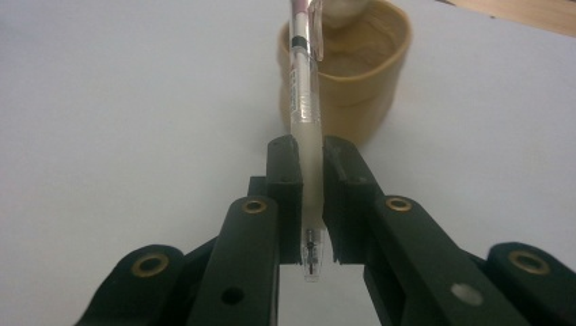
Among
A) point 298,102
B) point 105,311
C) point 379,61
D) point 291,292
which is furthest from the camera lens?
point 379,61

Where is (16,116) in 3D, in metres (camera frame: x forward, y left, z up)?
(0.234, 0.215, 0.037)

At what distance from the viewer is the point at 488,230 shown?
187mm

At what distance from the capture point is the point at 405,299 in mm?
60

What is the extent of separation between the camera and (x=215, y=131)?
0.225 m

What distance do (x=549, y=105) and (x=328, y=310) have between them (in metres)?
0.239

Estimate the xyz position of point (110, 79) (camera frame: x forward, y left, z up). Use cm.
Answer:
(25.3, 15.3, 7.2)

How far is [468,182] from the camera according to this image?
0.203 m

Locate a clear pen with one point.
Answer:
(303, 102)

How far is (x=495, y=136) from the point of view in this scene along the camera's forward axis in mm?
221

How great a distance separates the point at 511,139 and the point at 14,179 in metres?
0.361

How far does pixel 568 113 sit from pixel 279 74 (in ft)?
0.763

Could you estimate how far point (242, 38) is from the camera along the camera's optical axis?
0.910ft

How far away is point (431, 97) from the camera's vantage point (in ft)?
0.789

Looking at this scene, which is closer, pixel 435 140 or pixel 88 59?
pixel 435 140

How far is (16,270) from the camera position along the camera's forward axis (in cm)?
17.5

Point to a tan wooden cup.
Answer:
(353, 75)

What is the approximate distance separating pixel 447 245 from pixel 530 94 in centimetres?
25.7
